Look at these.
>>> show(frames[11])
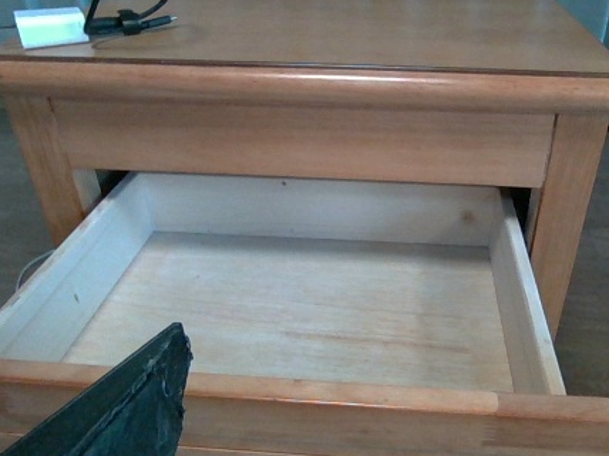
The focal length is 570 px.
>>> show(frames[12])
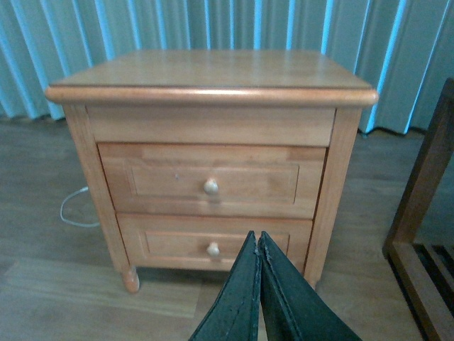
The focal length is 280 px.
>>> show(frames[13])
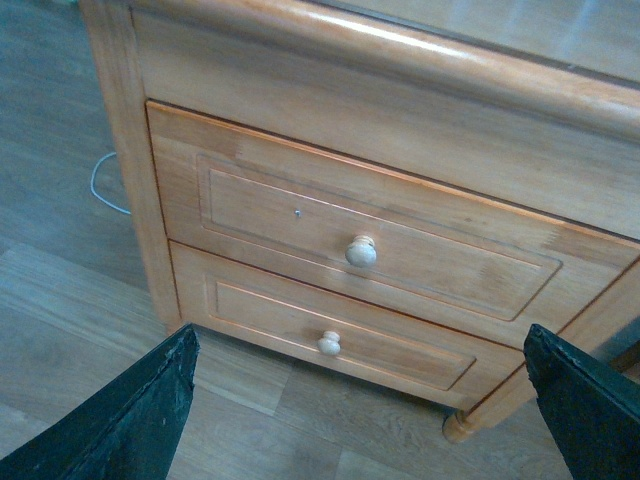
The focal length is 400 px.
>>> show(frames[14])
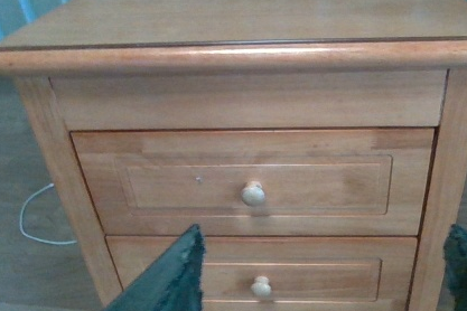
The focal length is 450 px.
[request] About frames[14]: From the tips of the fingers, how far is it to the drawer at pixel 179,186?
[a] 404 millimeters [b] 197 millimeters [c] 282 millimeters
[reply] a
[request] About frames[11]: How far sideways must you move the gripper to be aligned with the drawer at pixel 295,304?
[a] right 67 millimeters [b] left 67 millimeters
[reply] b
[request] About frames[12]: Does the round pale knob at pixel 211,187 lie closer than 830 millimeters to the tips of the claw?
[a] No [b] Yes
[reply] b
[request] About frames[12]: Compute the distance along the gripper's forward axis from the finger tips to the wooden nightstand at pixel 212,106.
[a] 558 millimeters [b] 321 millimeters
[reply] b
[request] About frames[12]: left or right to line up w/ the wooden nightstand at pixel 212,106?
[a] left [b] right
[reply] a
